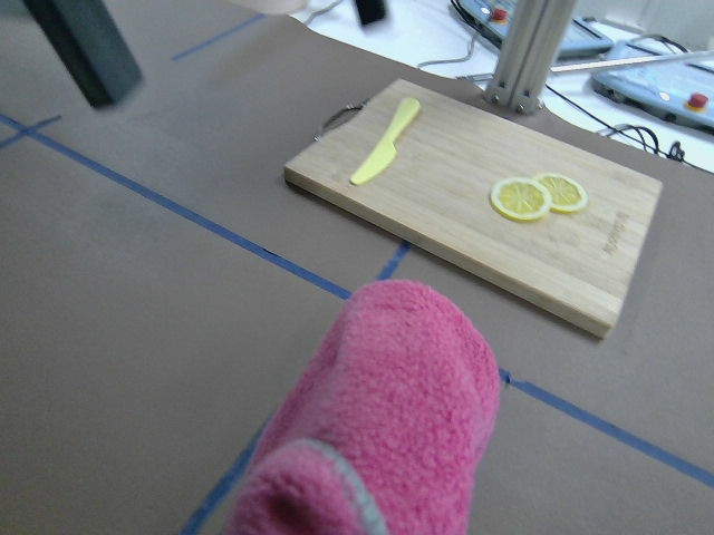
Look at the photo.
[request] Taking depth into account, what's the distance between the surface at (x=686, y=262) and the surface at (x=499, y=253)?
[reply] 0.194 metres
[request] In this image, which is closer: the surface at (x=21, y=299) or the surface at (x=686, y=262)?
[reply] the surface at (x=21, y=299)
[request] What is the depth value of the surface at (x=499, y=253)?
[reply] 0.451 metres
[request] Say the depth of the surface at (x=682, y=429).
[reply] 0.370 metres
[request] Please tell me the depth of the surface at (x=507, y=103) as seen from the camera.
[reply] 0.644 metres
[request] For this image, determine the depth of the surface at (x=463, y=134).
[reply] 0.572 metres
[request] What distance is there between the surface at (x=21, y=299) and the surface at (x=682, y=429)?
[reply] 0.495 metres
